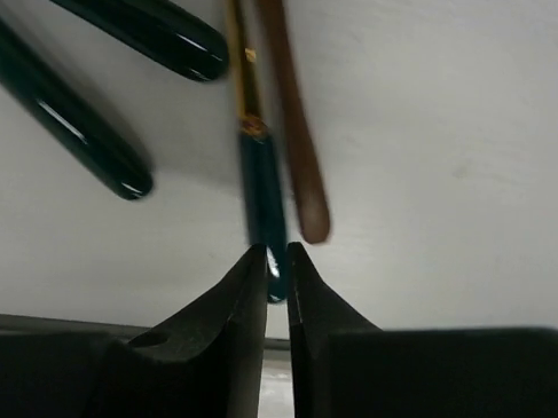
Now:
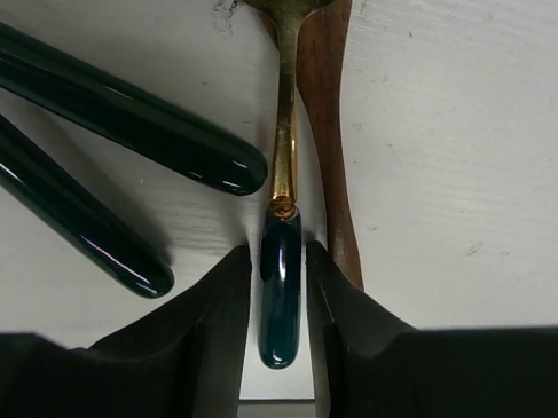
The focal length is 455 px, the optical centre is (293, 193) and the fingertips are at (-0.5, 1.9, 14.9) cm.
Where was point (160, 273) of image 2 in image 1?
[142, 172]
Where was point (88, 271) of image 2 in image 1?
[73, 174]
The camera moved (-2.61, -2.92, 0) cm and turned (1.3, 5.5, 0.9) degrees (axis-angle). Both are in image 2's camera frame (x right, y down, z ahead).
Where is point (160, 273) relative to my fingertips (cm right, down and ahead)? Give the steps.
In image 1: (142, 172)
Lens distortion: small
With the camera's turn undone = (142, 172) rotated by (-1.3, -5.5, -0.9) degrees = (92, 185)
Shift in y = 185 − 273 = -88 px
Pixels from centre = 185 − 193 = -8 px
Depth = (focal length × move down − pixels from centre × move ahead) ÷ shift = (455 × (-2.92) − (-8) × 0) ÷ (-88) = (-1328.6 − 0) ÷ (-88) = -1328.6 ÷ (-88) = 15.1 cm
Right of the camera = (x − centre x) × depth ÷ focal length = (160 − 293) × 15.1 ÷ 455 = -4.4 cm
Down from the camera = (y − centre y) × depth ÷ focal length = (273 − 193) × 15.1 ÷ 455 = 2.7 cm
From the fingertips = (right, down, depth) − fingertips = (-4.4, 2.7, 15.1) − (-0.5, 1.9, 14.9) = (-3.9, 0.8, 0.2) cm
Would the fingertips close on that exact spot? maybe
